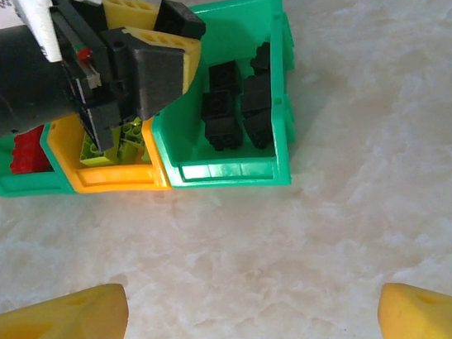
Give the end-effector-frame move to the green container near (243, 22), all three parts.
Options: left: 0.8 cm, up: 7.0 cm, forward: 30.5 cm | left: 0.8 cm, down: 7.0 cm, forward: 30.5 cm
left: 0.8 cm, up: 7.0 cm, forward: 30.5 cm
The orange-yellow container near (140, 175) — left of the gripper or not?
Options: Yes | No
Yes
How much more forward travel do the fingers need to be level with the orange-yellow container near (140, 175)?
Options: 103.8 cm | 10.8 cm | 48.7 cm | 22.9 cm
22.9 cm
